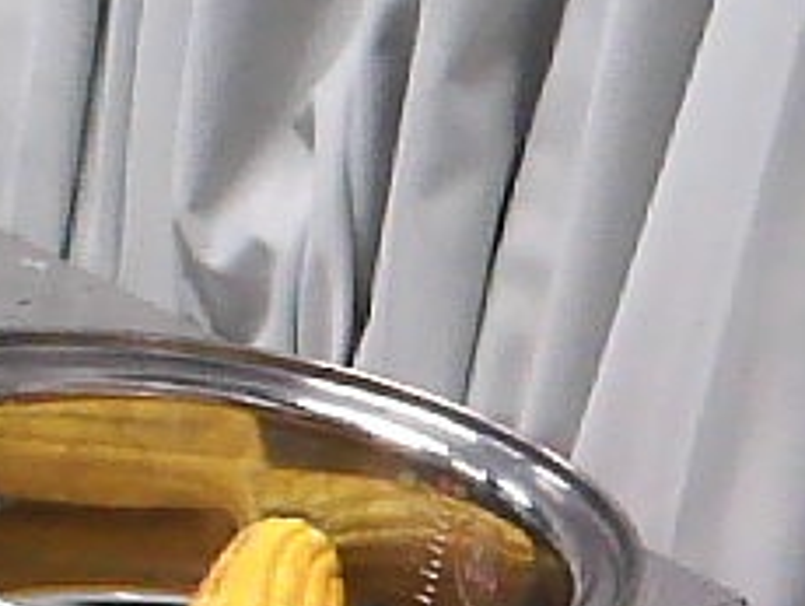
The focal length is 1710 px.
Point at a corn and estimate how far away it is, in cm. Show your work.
Position in the image: (267, 597)
Opposite edges: (201, 586), (341, 586)
Size in pixels = 341 - 201 = 140 px
Actual size ~ 4.3 cm
Distance from the camera = focal length * actual size / size in pixels = 1710 * 4.3 / 140 = 52.5 cm
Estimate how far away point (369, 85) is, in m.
1.02
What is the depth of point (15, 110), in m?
1.21
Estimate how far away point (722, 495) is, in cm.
86.5
